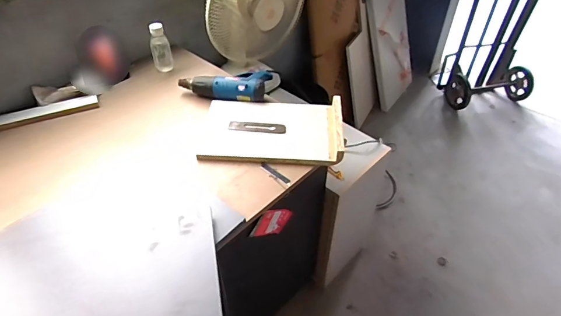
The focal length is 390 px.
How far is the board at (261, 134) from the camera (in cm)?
109.7
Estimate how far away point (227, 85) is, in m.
1.218
